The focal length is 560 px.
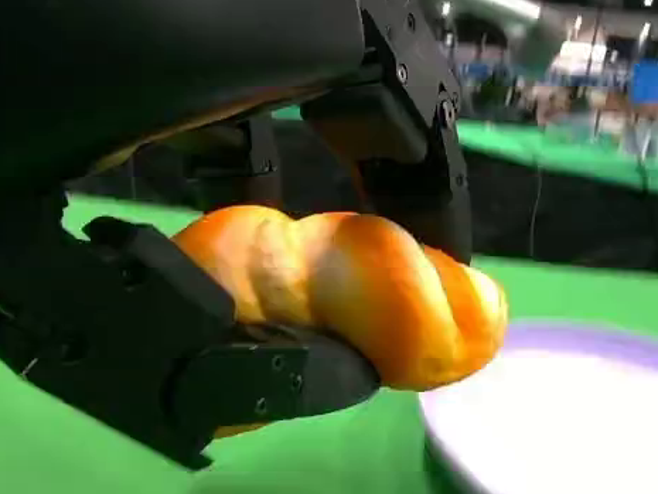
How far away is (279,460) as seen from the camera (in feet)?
0.762

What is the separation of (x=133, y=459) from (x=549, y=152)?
91.3 centimetres

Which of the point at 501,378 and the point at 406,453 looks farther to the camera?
the point at 501,378

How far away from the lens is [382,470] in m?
0.229

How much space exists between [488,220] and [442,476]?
82.1 cm

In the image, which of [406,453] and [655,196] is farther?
[655,196]

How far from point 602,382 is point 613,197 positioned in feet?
2.467

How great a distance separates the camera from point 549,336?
31.6cm

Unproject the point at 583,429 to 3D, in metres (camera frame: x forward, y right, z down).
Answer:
(0.260, 0.122, 0.088)

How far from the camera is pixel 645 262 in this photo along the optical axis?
97.2cm

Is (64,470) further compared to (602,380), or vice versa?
(602,380)

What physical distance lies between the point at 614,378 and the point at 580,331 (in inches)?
1.24

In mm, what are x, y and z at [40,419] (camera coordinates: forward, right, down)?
(252, -124, 74)

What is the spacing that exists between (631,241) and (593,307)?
625 mm

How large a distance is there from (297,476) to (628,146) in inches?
39.10

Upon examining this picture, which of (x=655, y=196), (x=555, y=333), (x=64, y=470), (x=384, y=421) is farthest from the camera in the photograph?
(x=655, y=196)

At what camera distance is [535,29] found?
1.500 meters

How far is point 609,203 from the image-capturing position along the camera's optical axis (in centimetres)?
94.9

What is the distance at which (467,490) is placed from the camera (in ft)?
0.635

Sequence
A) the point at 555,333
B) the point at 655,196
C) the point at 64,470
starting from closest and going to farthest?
the point at 64,470 < the point at 555,333 < the point at 655,196

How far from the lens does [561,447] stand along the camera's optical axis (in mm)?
245

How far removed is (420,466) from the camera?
0.232m

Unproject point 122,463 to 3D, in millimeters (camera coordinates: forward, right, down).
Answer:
(226, -80, 85)
